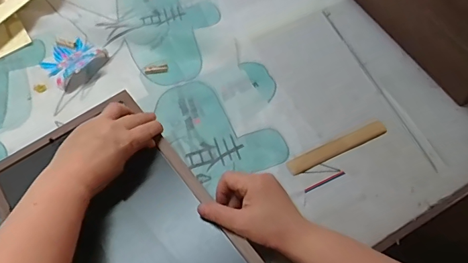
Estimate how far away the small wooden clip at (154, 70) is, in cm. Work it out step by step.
Edge pixels: (144, 70), (168, 68)
Physical span ≈ 3.7 cm
Span in the image = √((168 − 144)² + (70 − 68)²) = 24 px
Focal length ≈ 410 px
Distance = focal length × physical span ÷ span in the image = 410 × 3.7 ÷ 24 = 63.2 cm
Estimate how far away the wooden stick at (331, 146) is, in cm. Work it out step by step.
Edge pixels: (288, 169), (383, 124)
Physical span ≈ 13.6 cm
Span in the image = √((383 − 288)² + (169 − 124)²) = 105 px
Distance = focal length × physical span ÷ span in the image = 410 × 13.6 ÷ 105 = 53.1 cm
